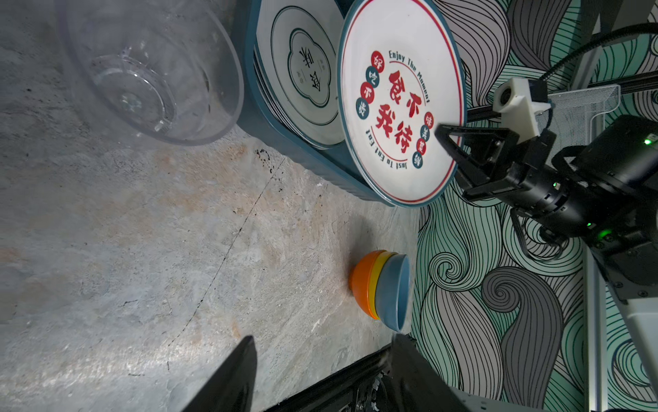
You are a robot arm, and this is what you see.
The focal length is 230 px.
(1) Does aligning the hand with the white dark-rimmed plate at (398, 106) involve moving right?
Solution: Yes
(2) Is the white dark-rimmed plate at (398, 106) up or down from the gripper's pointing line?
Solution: Up
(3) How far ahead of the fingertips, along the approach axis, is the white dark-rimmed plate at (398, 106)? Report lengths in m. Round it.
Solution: 0.20 metres
